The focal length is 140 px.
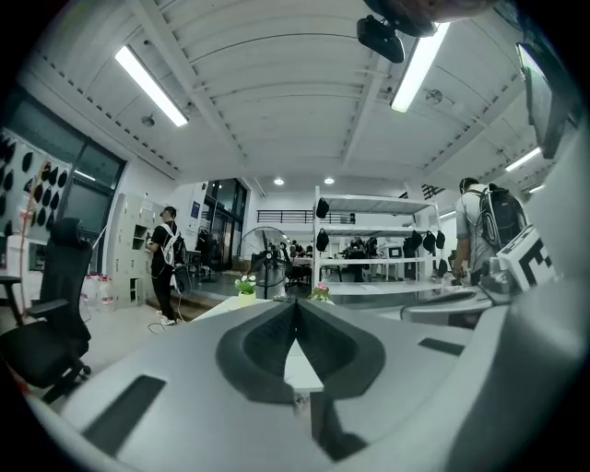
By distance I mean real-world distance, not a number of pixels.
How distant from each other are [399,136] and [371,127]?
53.4 cm

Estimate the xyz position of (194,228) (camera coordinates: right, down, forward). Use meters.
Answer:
(-2.782, -0.122, 3.392)

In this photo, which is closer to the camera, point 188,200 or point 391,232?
point 391,232

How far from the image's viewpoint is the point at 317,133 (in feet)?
6.064

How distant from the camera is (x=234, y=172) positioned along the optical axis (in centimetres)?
255.8

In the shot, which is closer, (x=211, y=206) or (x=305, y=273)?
(x=305, y=273)

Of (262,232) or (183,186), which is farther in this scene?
(183,186)

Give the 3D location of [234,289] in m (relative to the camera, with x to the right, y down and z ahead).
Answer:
(-1.289, 1.248, 2.762)

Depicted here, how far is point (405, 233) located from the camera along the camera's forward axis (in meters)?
1.827

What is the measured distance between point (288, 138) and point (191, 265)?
3789 millimetres

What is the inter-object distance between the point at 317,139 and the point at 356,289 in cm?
229.8

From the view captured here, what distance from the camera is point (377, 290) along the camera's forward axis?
58.96 inches

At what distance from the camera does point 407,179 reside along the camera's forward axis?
226.4 cm

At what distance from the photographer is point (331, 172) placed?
2.479 meters

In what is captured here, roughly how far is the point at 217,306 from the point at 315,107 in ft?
7.389

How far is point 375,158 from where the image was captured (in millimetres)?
2243

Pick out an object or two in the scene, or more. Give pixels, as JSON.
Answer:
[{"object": "table", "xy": [300, 364]}]

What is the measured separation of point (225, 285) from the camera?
3049 mm
